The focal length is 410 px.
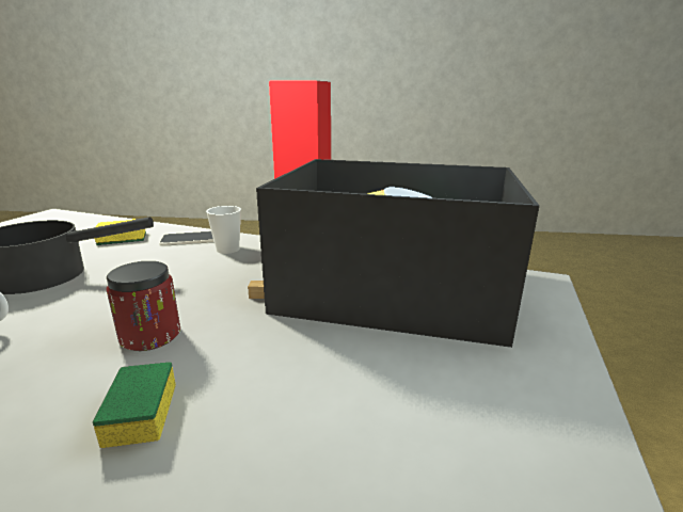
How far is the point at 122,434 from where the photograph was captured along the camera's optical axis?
16.99 inches

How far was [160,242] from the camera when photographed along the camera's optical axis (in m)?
1.00

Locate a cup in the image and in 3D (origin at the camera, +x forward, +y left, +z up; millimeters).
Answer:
[225,227], at (928, 265, 65)

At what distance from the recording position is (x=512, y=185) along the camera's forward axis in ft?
2.32

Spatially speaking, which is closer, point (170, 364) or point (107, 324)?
point (170, 364)

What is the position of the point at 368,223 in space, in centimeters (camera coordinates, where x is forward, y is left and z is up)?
(59.4, -4.0, 4.8)

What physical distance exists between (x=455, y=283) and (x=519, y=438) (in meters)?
0.22

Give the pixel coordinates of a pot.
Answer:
(49, 254)

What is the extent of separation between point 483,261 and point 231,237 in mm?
592

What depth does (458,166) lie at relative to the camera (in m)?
0.82

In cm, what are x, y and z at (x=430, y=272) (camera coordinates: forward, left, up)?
(59.9, -13.2, -2.4)

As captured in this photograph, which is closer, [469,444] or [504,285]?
[469,444]

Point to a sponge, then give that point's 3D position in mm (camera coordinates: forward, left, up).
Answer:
(136, 405), at (443, 224, -164)

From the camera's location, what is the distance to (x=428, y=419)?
47.6 centimetres

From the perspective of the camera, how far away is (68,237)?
79.9 centimetres

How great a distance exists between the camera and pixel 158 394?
18.11 inches

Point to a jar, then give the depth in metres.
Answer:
(143,305), 0.568 metres

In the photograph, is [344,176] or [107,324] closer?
[107,324]

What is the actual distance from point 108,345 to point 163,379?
0.19 metres

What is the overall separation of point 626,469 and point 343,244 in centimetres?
42.4

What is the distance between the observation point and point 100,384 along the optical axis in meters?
0.53
